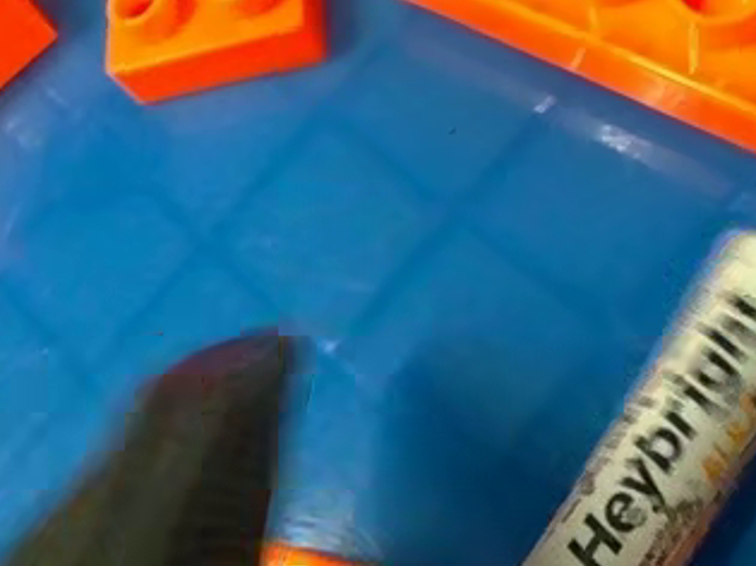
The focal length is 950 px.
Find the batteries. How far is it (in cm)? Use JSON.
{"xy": [687, 444], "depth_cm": 9.6}
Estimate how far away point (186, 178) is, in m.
0.137
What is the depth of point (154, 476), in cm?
7.0
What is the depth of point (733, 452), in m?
0.097
